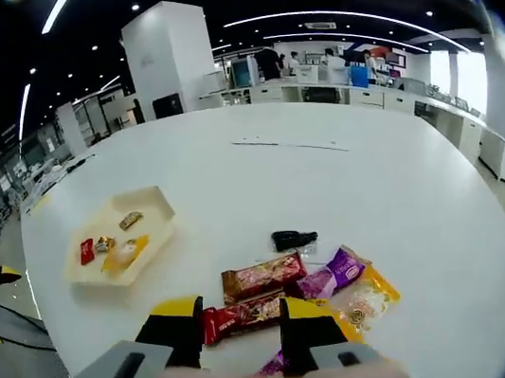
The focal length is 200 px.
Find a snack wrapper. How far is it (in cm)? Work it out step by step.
Pixel: (269, 276)
Endpoints: (223, 289), (302, 263)
Apparent size = sqrt((302 - 223)^2 + (289 - 263)^2) = 83 px
Real size: about 8.0 cm
Depth = focal length * real size / apparent size = 200 * 8.0 / 83 = 19.3 cm
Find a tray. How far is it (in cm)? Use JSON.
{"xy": [155, 224], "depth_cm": 28.5}
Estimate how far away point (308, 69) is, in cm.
172.7
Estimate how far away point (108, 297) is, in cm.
19.6
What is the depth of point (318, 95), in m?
2.65
